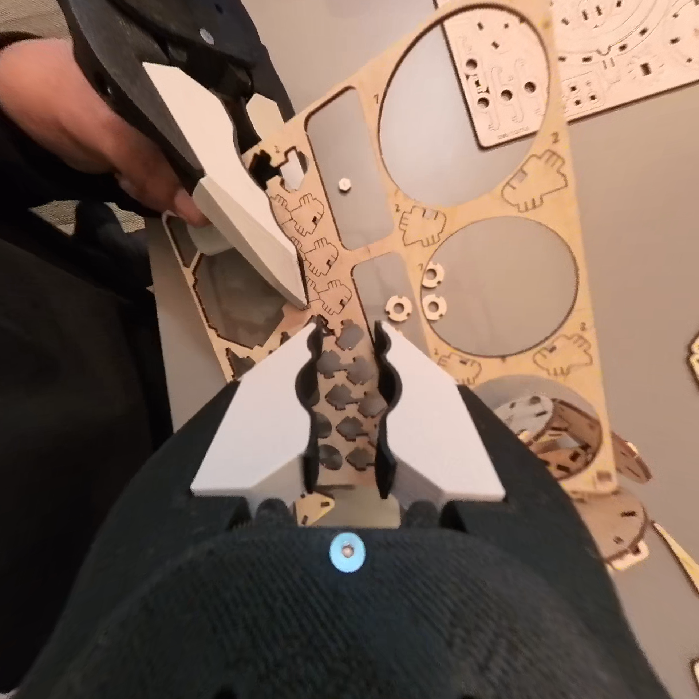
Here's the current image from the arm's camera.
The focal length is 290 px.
In camera coordinates, the spot at (659,115) has a depth of 19.5 cm.
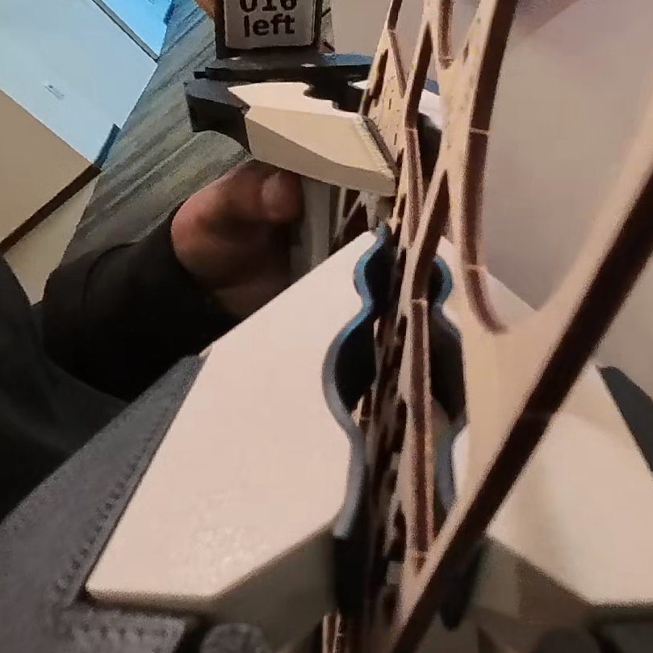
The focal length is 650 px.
In camera coordinates, the spot at (117,198) has a depth of 364.3 cm.
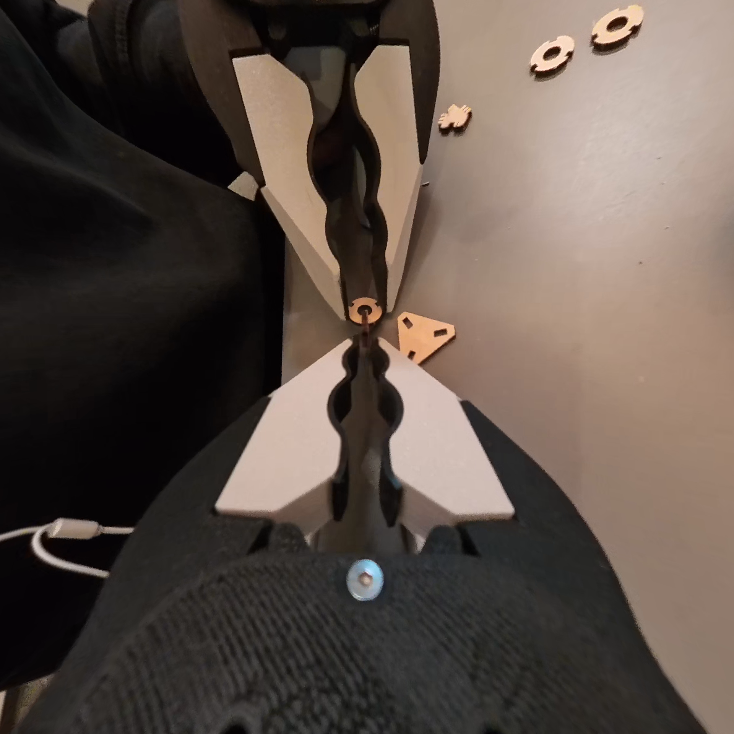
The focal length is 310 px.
In camera coordinates, the spot at (222,439) has a depth of 8.0 cm.
